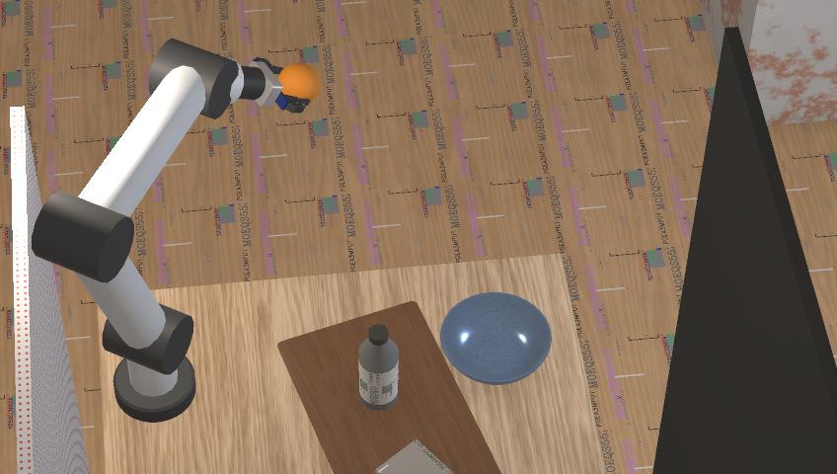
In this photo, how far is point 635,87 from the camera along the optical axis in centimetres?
495.4

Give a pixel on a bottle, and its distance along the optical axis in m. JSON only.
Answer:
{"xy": [378, 369], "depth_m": 3.486}

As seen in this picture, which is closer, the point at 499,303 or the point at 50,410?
the point at 50,410

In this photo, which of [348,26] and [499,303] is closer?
[499,303]

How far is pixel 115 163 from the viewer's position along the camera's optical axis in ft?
10.588

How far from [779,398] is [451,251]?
4.817 ft

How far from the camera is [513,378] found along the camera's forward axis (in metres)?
3.545

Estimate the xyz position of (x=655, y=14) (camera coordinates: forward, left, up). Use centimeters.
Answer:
(509.0, -51.6, 48.3)

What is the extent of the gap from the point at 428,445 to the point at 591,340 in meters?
1.063

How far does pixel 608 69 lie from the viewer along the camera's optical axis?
16.356ft

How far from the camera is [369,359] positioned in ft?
11.418

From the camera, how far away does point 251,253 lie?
466.2 cm

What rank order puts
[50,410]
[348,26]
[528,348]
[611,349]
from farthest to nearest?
[348,26] > [611,349] > [528,348] > [50,410]

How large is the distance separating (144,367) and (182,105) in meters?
0.400

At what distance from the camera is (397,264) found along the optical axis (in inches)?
183.01

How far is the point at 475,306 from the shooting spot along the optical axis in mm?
3650

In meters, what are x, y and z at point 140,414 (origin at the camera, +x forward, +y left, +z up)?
(3.534, 0.419, -0.267)

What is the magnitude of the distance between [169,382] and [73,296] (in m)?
1.104
